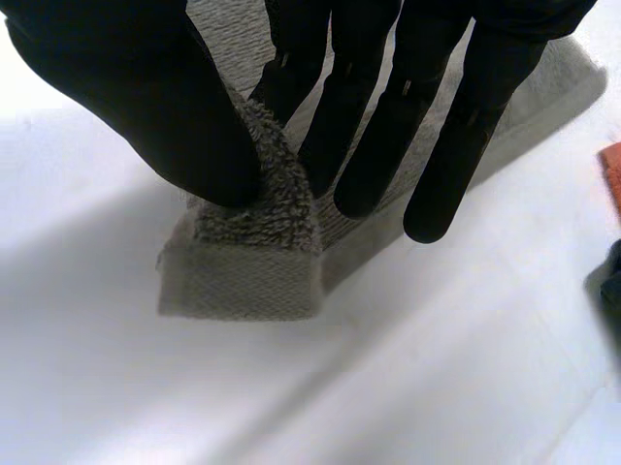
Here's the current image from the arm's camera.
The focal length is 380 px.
Find out if pixel x=179, y=355 is farther than 90mm from the camera
Yes or no? yes
In three-dimensional space, how far apart are pixel x=420, y=378 and pixel x=417, y=353? approx. 13mm
Compute the depth of pixel x=37, y=188 in camera coordinates. approx. 163mm
Guess how far pixel x=417, y=353 is from the lens. approx. 197mm
